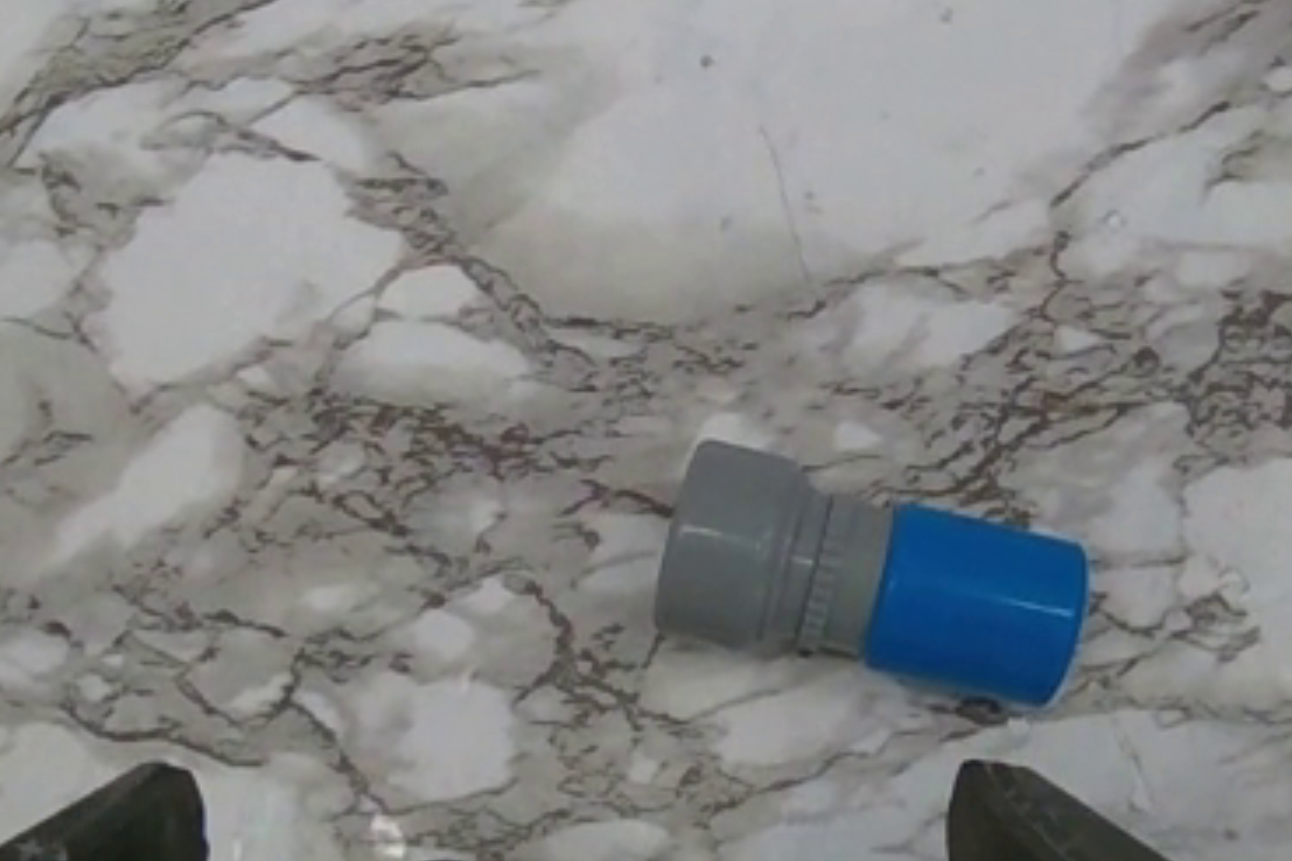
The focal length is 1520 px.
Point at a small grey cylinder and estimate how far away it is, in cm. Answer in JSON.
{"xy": [779, 544], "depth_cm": 23.5}
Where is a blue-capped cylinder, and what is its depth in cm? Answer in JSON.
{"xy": [933, 589], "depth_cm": 23.3}
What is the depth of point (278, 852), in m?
0.264
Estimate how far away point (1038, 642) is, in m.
0.232
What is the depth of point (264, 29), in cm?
28.8
